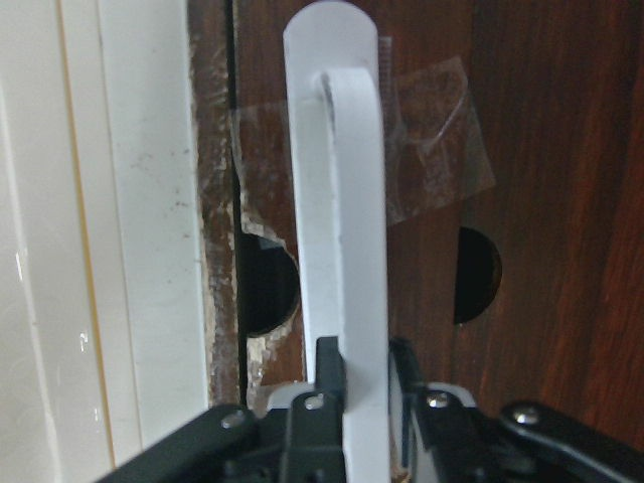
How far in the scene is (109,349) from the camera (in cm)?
17.4

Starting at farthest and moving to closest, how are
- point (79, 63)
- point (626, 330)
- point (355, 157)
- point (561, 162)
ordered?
point (626, 330), point (561, 162), point (79, 63), point (355, 157)

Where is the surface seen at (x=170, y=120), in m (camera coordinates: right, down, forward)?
(-0.053, -0.040, 0.156)

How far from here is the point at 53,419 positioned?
0.180m

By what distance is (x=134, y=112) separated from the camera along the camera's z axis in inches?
6.07

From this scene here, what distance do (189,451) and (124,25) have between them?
0.420 ft

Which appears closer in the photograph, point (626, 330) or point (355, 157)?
point (355, 157)

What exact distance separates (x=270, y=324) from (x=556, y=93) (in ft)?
0.432

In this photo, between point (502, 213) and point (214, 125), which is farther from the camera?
point (502, 213)

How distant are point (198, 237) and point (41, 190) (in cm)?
5.4

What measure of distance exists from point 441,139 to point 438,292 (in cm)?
5.6

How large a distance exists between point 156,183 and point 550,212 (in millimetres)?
143

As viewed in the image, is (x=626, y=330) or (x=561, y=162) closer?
(x=561, y=162)

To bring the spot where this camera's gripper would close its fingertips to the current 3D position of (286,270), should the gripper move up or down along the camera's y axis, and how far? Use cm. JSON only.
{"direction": "up", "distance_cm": 2.8}

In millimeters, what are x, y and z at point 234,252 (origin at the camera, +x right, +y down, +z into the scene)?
(-33, 4, 163)

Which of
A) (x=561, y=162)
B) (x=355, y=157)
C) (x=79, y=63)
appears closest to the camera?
(x=355, y=157)

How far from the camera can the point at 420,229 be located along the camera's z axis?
0.170 metres

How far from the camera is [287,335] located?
0.566 feet

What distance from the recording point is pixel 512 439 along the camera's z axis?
102 millimetres

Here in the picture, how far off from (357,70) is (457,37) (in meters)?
0.045

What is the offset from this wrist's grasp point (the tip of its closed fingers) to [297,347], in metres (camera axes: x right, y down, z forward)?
(-0.024, 0.001, 0.015)

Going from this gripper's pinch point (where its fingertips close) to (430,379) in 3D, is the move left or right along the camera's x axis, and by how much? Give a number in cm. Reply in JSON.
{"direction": "right", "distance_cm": 2.8}

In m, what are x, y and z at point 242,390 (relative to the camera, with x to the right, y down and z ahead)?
(-0.033, 0.057, 0.178)

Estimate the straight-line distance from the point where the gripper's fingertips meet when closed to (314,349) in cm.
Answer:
1.8

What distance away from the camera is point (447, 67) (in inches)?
6.22

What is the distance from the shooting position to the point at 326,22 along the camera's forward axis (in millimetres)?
144

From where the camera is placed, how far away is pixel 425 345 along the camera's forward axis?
0.181 metres
